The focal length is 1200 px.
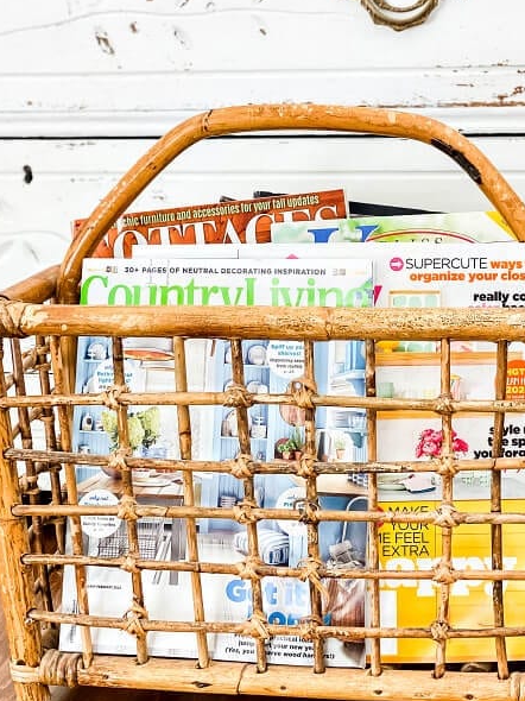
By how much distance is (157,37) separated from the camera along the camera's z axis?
40.2 inches

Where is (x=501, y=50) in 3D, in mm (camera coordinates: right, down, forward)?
(195, -244, 964)

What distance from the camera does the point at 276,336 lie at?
2.41 ft

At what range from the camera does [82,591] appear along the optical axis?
82 cm

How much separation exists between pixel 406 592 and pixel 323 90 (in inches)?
16.8

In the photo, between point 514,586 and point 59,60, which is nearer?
point 514,586

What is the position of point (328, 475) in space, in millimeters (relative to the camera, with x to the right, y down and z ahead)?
(44, 83, 801)

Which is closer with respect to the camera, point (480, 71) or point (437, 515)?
point (437, 515)

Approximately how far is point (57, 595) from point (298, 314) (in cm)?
43

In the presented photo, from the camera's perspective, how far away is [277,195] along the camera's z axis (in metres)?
0.89

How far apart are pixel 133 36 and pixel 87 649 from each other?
0.51 m

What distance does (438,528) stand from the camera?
782 mm

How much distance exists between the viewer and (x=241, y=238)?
0.89 m

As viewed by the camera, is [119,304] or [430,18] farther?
[430,18]

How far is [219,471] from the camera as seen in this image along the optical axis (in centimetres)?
76

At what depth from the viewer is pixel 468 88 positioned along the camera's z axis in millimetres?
978

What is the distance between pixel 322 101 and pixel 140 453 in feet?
1.18

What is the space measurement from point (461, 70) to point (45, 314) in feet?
1.39

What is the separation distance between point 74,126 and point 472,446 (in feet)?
1.56

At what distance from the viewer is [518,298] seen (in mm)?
781

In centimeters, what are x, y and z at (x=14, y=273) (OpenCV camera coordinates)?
(-22, -7, 110)
